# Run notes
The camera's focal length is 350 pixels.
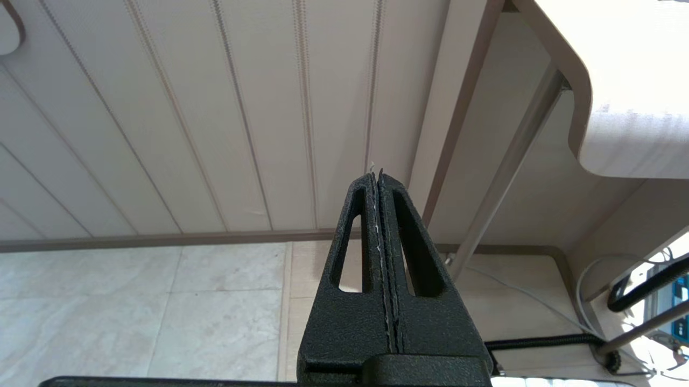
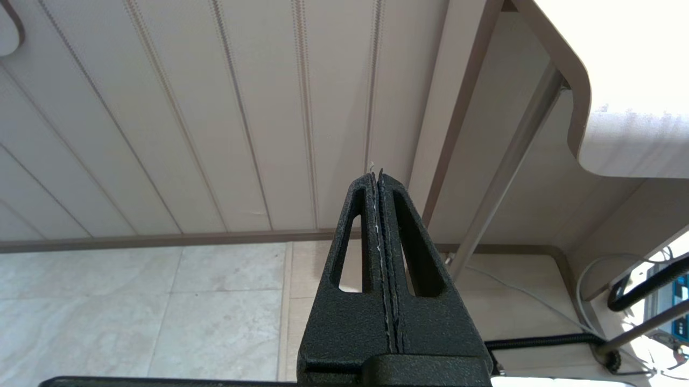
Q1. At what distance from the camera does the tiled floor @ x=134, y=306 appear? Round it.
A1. Close to 0.91 m.

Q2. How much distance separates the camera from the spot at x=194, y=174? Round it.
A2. 0.77 m from the camera.

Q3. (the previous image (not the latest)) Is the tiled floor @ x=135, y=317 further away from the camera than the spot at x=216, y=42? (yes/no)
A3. yes

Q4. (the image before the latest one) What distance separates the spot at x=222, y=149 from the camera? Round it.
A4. I'd estimate 0.72 m.

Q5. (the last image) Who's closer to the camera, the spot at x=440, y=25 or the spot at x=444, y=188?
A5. The spot at x=440, y=25 sits closer.

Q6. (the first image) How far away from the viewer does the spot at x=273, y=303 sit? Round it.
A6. About 0.91 m.

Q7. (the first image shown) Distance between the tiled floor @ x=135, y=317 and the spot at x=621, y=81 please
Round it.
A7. About 1.05 m apart.

